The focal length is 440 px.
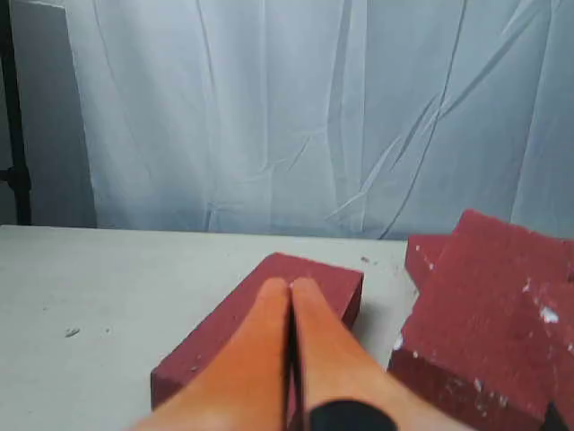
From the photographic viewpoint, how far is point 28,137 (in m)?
0.743

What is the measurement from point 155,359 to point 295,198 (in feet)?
1.329

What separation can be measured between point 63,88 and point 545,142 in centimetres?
80.6

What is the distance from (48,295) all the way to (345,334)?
0.533 metres

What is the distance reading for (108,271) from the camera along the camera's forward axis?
1.926 feet

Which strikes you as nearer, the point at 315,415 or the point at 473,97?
the point at 315,415

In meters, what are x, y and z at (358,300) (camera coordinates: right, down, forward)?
(0.084, 0.121, 0.511)

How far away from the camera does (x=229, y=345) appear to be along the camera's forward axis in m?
0.083

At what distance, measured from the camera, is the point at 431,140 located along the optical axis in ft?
2.477

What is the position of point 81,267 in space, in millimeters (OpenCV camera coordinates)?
(-272, 95, 593)

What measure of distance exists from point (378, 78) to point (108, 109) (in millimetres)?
437

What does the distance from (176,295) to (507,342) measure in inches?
14.23

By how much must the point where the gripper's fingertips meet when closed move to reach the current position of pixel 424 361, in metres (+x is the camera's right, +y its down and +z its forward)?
(0.113, 0.105, 0.249)

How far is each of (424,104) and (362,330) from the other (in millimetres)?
410

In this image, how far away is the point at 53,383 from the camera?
39.7cm

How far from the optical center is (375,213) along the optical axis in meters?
0.797

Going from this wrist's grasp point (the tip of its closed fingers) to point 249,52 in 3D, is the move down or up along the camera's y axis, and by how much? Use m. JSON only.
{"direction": "up", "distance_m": 0.254}

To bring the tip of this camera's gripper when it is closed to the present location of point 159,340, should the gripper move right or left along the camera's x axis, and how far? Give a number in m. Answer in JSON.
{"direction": "left", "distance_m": 0.133}

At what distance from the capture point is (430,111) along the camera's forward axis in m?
0.737

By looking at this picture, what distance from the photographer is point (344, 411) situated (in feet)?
0.201

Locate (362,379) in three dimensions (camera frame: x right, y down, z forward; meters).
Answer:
(0.012, 0.029, 0.071)

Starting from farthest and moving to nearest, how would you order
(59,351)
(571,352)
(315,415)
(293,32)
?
(293,32) > (59,351) > (571,352) > (315,415)

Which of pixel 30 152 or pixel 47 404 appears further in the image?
pixel 30 152

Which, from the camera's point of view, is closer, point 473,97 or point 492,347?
point 492,347

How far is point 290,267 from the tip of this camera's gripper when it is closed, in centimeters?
40.3

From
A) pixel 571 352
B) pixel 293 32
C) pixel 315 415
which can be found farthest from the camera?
pixel 293 32

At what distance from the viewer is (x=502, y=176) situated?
78.0 cm
